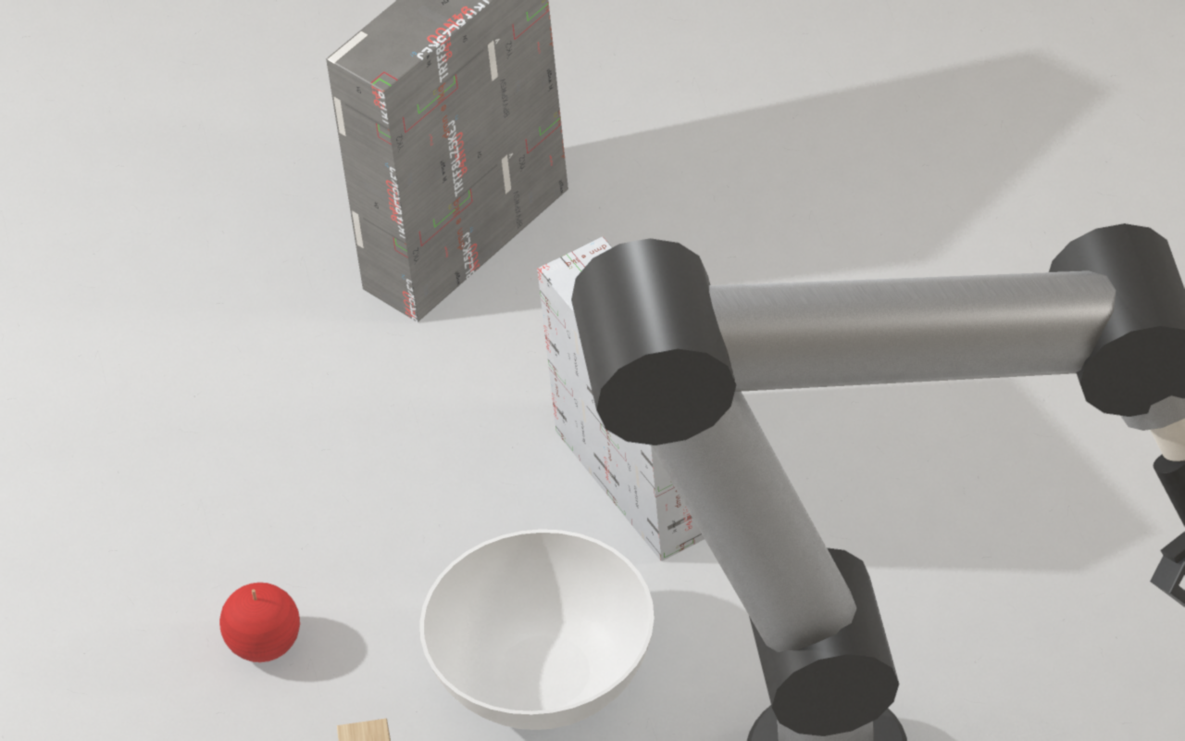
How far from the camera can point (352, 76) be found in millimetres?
3324

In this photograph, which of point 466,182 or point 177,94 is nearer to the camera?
point 466,182

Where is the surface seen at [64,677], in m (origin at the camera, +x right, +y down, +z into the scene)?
(-0.397, 0.231, 3.286)

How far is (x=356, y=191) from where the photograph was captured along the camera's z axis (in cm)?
343.2

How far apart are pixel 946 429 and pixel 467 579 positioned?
1.330 feet

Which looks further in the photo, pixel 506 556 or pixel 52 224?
pixel 52 224

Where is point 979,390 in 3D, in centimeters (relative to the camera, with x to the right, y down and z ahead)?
(30.2, 1.6, 341.3)

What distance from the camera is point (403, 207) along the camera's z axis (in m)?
3.403

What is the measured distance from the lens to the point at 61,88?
3.708 m

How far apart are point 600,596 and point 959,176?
0.533m

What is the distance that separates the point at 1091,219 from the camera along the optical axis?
3.525 meters

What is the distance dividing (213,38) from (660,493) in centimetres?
71.1

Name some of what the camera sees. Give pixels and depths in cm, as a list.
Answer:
- box [445,140]: 340.6 cm

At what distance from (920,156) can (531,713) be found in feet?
2.241

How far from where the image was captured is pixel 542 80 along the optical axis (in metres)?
3.475

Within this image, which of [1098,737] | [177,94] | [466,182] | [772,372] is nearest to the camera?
[772,372]

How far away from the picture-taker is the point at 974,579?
328.8 centimetres

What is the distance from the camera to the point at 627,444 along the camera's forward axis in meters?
3.267
